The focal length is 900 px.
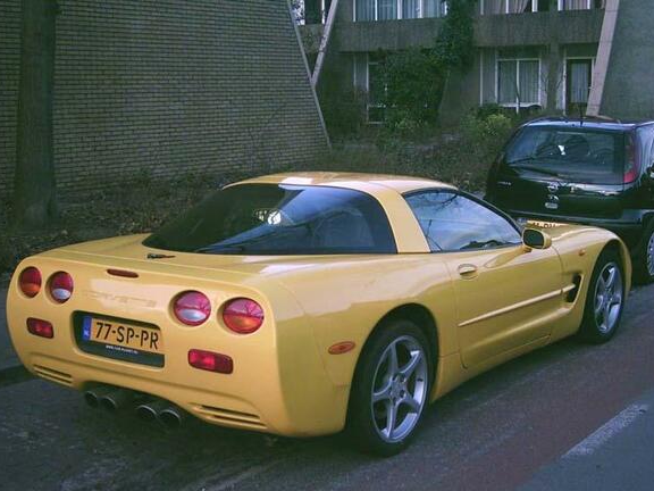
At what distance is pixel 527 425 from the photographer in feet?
16.5

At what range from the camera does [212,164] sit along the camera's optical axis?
16477 millimetres

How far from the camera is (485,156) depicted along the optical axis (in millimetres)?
17926

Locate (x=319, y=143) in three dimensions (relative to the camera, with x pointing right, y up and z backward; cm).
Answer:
(-16, 214, -1894)

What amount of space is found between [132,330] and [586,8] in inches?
1118

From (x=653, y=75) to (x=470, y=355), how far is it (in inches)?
918

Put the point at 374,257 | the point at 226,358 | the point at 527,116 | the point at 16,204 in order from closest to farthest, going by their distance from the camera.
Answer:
the point at 226,358
the point at 374,257
the point at 16,204
the point at 527,116

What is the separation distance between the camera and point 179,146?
52.1ft

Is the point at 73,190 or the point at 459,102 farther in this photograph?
the point at 459,102

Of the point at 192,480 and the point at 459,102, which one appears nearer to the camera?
the point at 192,480

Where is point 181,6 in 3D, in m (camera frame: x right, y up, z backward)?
(-2.56, 4.19, -15.76)

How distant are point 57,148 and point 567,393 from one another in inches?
401

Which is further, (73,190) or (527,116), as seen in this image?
(527,116)

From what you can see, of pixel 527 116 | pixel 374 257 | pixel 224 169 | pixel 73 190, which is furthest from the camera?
pixel 527 116

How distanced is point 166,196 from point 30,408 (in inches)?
327

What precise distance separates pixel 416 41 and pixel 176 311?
1102 inches

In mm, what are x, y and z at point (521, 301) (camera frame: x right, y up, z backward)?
(1214, -350, -5597)

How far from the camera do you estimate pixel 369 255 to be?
470cm

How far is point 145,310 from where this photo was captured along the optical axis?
4.18m

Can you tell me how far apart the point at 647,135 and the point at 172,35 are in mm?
9128

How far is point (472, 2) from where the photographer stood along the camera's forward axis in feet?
95.0

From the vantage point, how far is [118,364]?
14.1 ft

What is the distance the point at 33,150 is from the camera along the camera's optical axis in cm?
1025
